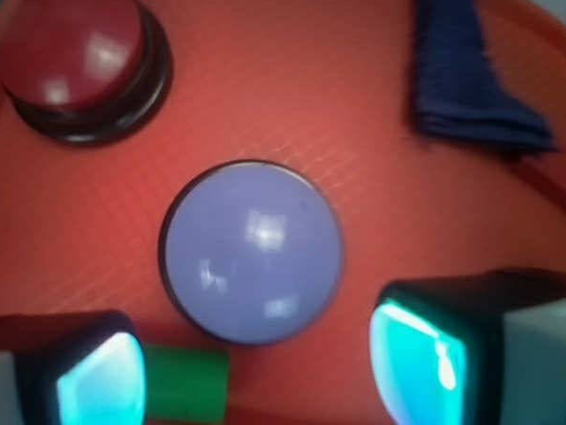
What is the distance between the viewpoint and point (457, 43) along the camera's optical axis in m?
0.17

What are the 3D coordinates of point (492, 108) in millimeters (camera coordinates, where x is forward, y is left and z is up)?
(159, -108, 53)

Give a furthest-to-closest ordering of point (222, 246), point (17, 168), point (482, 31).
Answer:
point (482, 31), point (17, 168), point (222, 246)

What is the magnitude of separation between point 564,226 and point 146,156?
0.24 meters

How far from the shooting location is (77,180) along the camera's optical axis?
146 mm

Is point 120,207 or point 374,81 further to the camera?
point 374,81

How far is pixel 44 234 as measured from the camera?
0.461ft

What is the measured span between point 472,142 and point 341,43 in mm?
92

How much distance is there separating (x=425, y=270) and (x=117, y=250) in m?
0.16

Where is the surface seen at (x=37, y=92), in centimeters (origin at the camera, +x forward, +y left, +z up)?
(12.0, 10.4, 5.2)

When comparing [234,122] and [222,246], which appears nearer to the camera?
[222,246]

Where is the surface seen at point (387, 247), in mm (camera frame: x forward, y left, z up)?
(164, -54, -18)

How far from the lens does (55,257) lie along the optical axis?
5.51 inches

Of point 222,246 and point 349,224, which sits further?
point 349,224

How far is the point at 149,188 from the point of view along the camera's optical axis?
15.0 centimetres

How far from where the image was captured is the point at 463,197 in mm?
174

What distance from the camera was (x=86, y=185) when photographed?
14.6cm

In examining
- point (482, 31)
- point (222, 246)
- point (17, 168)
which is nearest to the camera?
point (222, 246)

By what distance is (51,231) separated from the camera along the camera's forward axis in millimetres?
141

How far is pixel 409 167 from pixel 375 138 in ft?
0.08

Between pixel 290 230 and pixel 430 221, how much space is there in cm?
8.8

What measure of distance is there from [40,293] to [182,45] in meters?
0.15

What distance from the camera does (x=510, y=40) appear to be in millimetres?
196
